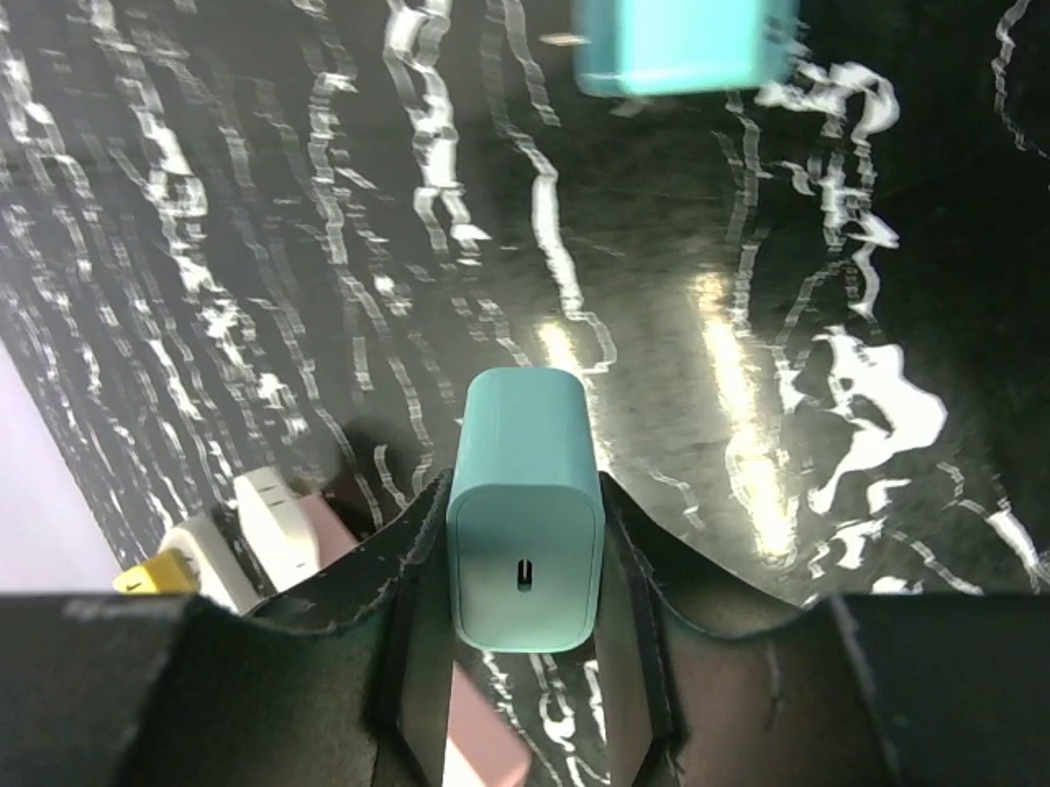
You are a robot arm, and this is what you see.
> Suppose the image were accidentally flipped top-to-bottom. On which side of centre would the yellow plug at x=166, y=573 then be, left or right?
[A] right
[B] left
[B]
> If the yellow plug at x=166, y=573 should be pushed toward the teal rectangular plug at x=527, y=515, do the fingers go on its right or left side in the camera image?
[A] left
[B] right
[A]
